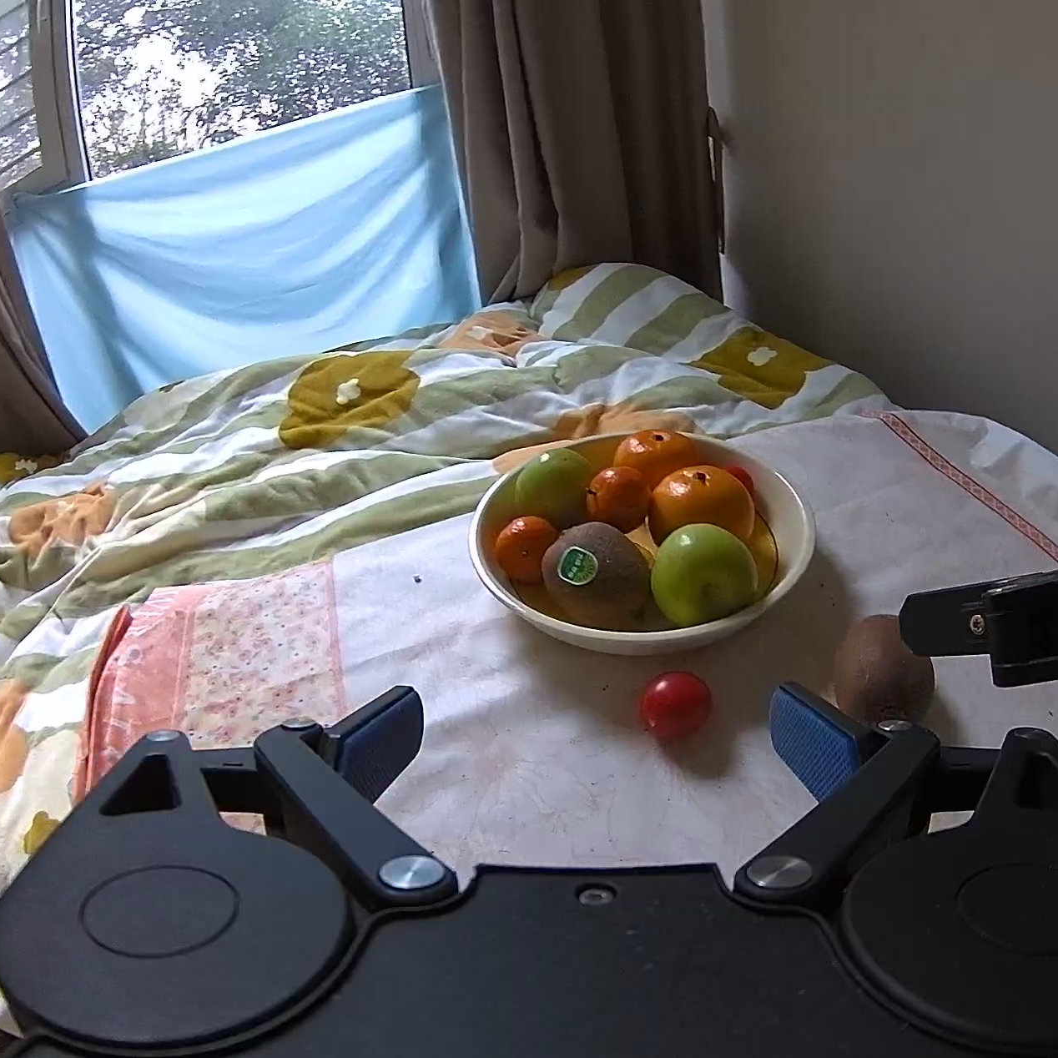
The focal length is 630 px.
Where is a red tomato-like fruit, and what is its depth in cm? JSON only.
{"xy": [677, 702], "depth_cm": 27.1}
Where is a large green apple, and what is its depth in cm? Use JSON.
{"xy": [705, 577], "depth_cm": 29.7}
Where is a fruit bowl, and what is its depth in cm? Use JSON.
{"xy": [783, 517], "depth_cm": 37.2}
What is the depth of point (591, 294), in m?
1.18
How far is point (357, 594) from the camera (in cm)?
37.6
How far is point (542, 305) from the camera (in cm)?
127.3
